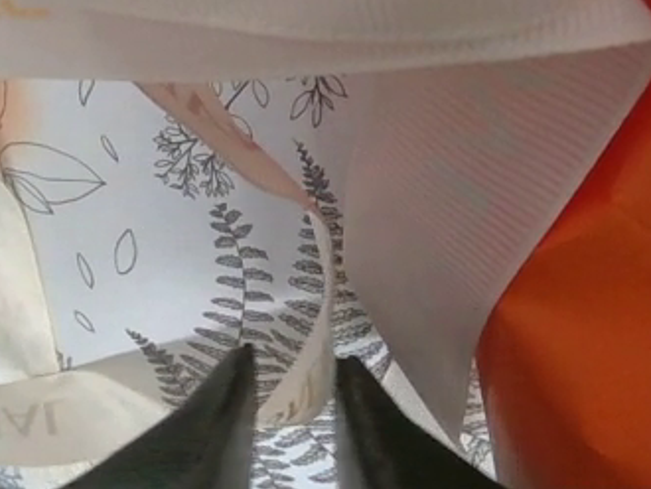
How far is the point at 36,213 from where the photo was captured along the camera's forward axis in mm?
171

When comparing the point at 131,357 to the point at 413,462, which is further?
the point at 131,357

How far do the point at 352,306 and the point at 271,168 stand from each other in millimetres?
32

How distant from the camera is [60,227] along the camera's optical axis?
0.17 metres

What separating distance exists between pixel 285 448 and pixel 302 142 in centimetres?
7.9

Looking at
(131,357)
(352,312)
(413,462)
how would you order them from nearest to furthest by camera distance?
(413,462) → (352,312) → (131,357)

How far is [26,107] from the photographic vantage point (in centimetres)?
15.7

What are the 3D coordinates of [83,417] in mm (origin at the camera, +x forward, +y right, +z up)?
(192, -61, -43)

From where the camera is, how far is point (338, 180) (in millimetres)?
142

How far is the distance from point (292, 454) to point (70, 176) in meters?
0.08

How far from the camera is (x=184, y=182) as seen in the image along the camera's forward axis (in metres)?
0.15

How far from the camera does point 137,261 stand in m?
0.17

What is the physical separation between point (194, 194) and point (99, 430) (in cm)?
7.5

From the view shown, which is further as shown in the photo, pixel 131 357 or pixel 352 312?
pixel 131 357

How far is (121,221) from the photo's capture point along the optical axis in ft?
0.54

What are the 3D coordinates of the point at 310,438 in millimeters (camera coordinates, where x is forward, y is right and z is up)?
(178, -3, -45)

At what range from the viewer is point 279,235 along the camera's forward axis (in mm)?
152

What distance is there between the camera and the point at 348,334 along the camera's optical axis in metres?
0.16

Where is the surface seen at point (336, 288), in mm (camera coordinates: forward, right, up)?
(153, 2, -9)

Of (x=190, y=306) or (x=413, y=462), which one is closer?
(x=413, y=462)

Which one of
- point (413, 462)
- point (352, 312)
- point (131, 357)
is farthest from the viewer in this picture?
point (131, 357)

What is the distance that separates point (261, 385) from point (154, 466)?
3.37 inches
